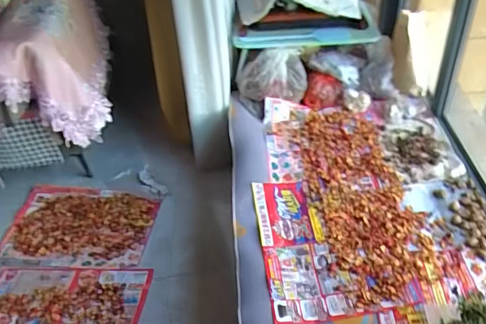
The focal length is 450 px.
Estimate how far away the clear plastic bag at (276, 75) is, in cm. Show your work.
Endpoints: (235, 78), (307, 78)
True span ≈ 28.4 cm
Span in the image = 307 − 235 = 72 px
Depth = focal length × true span ÷ span in the image = 450 × 28.4 ÷ 72 = 177.5 cm
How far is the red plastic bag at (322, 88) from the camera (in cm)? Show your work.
Endpoints: (303, 97), (342, 97)
True span ≈ 15.5 cm
Span in the image = 342 − 303 = 39 px
Depth = focal length × true span ÷ span in the image = 450 × 15.5 ÷ 39 = 178.8 cm
